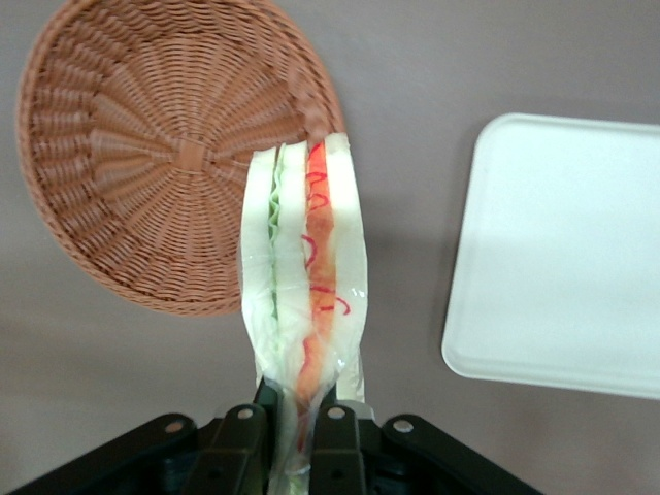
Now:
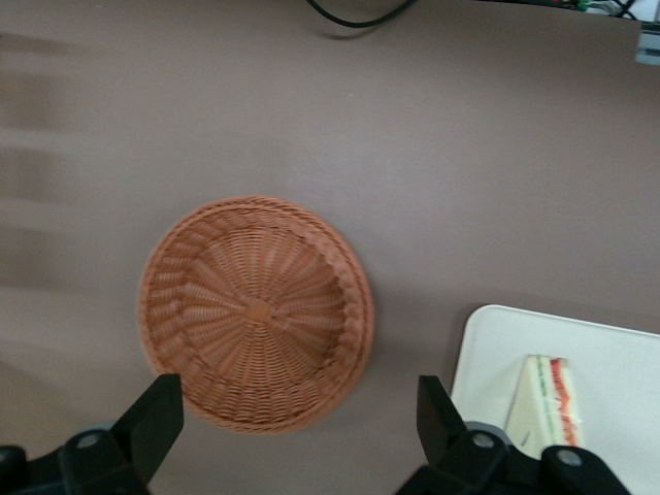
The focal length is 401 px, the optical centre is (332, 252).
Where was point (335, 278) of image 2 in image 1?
[291, 98]
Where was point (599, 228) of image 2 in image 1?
out of view
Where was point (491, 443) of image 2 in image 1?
on the gripper
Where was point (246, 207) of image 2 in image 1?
out of view
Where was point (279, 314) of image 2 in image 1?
[221, 157]
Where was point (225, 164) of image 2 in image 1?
out of view
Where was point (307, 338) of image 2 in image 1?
hidden
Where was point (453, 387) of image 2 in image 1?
[457, 236]
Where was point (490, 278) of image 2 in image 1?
[504, 81]
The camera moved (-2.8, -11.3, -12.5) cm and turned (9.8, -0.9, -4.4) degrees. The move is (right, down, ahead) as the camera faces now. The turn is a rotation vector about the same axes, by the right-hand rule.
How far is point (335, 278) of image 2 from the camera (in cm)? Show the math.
Same point in image 1: (291, 98)
Lens distortion: small
With the camera's turn undone = (291, 98) rotated by (-9.8, 0.9, 4.4) degrees = (308, 170)
Parallax in y = 170 − 278 = -108 px
Pixels from centre = 170 − 252 = -82 px
Depth = (focal length × move down − pixels from centre × move ahead) ÷ parallax = (401 × (-11.3) − (-82) × (-12.5)) ÷ (-108) = (-4531.3 − 1025) ÷ (-108) = -5556.3 ÷ (-108) = 51.4 cm
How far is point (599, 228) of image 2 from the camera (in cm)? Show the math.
Same point in image 1: out of view, so can't triangulate
Depth ≈ 48.7 cm
